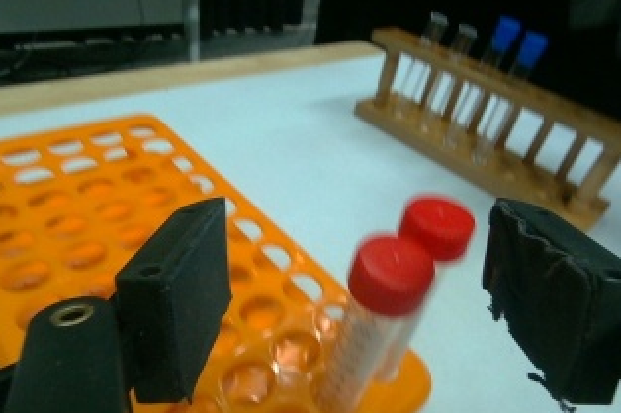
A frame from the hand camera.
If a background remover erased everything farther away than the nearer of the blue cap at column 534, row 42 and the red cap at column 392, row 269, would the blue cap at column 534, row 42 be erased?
yes

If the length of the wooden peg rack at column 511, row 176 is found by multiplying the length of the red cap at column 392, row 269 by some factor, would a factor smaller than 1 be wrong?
yes

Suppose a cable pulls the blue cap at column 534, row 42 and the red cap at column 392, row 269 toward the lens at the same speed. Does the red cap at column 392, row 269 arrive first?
yes

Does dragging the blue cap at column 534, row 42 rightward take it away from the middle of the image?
yes

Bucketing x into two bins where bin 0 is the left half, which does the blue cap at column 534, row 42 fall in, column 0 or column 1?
column 1

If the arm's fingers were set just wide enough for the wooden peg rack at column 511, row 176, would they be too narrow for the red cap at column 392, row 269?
no

